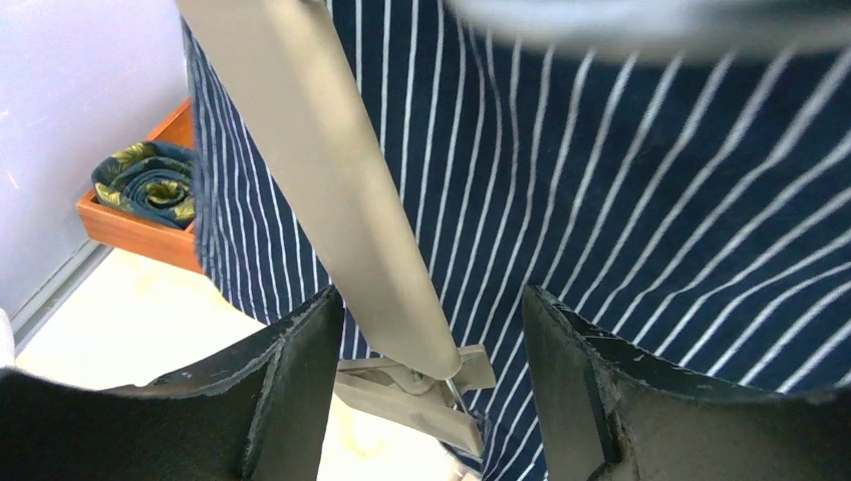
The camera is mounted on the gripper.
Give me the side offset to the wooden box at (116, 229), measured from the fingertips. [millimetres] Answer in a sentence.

The side-to-side move that centers the gripper on the wooden box is 268 millimetres to the left.

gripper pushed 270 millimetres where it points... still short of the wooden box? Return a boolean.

False

